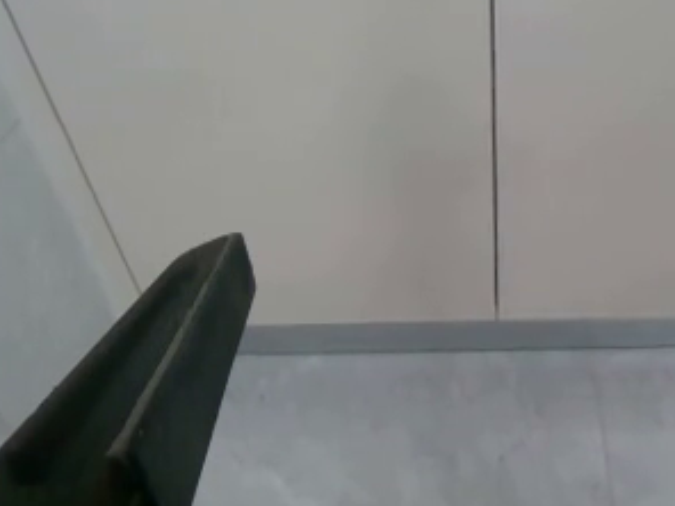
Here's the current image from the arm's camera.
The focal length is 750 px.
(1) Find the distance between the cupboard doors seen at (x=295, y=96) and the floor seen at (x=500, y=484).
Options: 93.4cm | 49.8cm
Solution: 49.8cm
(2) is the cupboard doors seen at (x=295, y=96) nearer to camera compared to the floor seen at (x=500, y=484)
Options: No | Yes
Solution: Yes
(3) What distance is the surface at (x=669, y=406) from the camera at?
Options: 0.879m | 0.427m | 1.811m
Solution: 0.879m
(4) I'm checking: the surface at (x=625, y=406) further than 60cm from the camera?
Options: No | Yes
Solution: Yes
